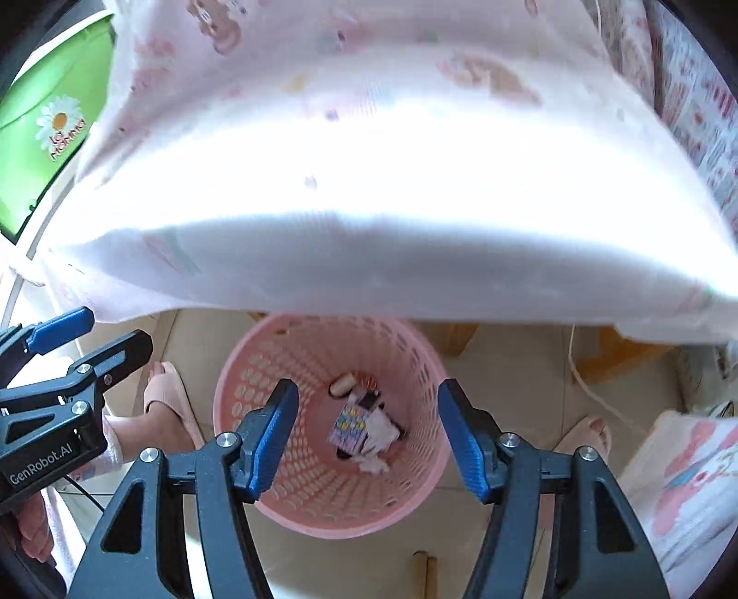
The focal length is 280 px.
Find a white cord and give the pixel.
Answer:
[589,387]

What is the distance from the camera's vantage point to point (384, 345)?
33.7 centimetres

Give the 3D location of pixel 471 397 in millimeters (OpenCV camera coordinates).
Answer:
(169, 142, 431)

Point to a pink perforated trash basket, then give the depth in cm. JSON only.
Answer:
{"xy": [258, 383], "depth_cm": 31.8}

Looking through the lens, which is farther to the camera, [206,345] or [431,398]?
[206,345]

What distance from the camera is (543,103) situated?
0.283 ft

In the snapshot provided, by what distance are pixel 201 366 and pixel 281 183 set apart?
568 millimetres

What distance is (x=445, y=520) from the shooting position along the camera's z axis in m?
0.350

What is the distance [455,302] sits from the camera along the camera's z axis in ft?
0.256

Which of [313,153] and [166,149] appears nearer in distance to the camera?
[313,153]

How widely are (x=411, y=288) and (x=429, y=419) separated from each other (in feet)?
0.832

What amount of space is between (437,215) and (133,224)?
0.117 m

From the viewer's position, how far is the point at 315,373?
418mm

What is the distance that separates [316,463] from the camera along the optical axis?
1.254 feet

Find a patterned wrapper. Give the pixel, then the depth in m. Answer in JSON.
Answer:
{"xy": [348, 426], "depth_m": 0.407}

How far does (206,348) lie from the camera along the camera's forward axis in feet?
1.733

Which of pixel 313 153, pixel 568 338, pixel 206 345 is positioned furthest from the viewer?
pixel 206 345

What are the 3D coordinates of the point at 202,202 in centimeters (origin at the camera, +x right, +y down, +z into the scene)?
(-5.4, -3.5, 7.5)

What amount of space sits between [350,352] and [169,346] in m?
0.461

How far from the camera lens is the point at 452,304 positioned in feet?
0.258
